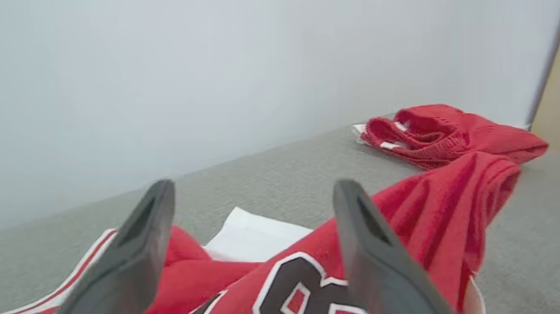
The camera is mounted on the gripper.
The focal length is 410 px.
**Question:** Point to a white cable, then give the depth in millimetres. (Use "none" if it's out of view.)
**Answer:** none

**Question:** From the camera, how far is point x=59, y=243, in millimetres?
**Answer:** 306 mm.

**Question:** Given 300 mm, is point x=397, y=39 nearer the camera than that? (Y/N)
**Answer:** N.

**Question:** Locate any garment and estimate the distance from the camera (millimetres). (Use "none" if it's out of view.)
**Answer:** x=291, y=302, 182 mm

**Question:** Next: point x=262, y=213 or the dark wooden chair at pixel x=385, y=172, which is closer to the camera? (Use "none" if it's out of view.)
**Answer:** none

